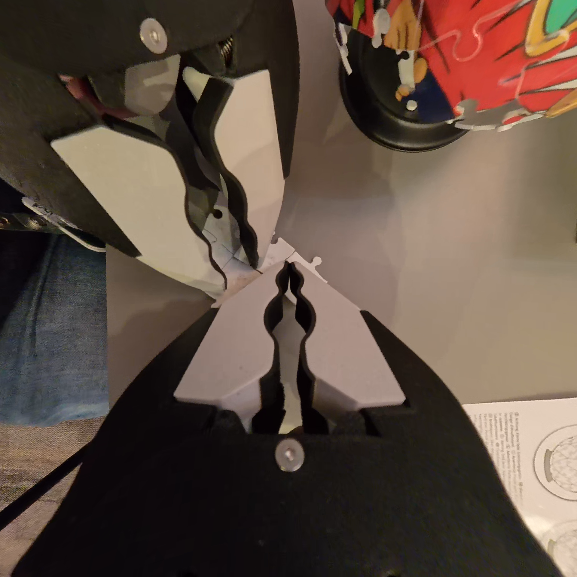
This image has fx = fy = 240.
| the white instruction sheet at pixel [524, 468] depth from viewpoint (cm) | 16 |
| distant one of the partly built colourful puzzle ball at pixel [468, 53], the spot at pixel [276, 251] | spot at pixel [276, 251] |
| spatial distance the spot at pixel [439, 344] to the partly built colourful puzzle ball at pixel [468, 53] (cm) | 14 |
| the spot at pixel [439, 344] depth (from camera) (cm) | 16 |
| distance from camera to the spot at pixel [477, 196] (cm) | 15 |
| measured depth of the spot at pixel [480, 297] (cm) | 15 |
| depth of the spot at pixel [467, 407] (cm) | 16 |
